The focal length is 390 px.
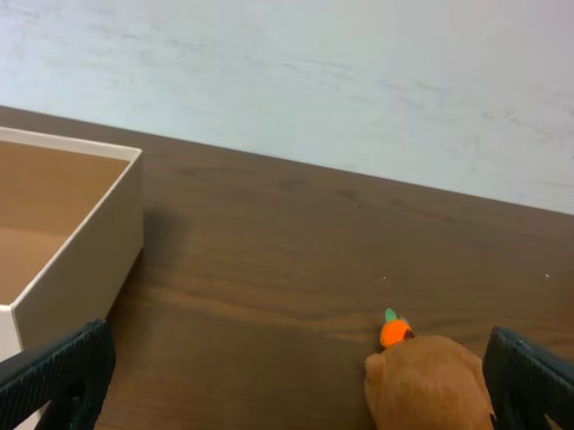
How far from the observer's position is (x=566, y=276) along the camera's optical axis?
465mm

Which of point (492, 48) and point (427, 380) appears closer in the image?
point (427, 380)

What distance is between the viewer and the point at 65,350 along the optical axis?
0.249 ft

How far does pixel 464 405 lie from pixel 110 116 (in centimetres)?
58.4

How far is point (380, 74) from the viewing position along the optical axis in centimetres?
52.8

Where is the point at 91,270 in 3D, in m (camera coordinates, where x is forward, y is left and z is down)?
(0.242, 0.121, 0.034)

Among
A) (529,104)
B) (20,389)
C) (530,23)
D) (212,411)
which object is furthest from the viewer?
(529,104)

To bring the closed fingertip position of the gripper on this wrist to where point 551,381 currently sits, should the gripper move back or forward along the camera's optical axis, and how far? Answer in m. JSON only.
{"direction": "back", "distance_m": 0.022}

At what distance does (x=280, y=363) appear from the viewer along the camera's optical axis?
0.291 m

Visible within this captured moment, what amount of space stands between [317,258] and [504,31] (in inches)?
15.16

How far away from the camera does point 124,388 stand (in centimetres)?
25.4

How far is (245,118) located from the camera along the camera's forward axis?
0.574 m

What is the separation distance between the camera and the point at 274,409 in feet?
0.854

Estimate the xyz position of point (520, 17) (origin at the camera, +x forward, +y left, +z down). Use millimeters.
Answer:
(482, -297, -251)

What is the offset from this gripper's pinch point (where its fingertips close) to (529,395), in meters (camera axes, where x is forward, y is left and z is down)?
(-0.014, -0.050, 0.004)

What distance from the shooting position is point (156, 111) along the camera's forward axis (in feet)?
1.900

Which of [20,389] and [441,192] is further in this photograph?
[441,192]

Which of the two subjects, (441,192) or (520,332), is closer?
(520,332)

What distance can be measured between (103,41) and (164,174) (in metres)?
0.210

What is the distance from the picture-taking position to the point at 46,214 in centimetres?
35.2

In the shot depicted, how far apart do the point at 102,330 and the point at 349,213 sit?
1.422 feet

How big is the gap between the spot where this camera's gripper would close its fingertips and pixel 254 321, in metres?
0.234

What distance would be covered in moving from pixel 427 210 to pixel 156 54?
436 mm

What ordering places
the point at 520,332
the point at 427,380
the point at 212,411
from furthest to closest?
the point at 520,332 → the point at 212,411 → the point at 427,380

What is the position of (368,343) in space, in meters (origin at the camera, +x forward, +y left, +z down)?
(0.324, -0.069, 0.108)

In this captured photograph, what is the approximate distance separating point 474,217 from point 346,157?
20.7 centimetres

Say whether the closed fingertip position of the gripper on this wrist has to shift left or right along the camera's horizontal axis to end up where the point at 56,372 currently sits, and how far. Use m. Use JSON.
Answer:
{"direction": "left", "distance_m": 0.044}
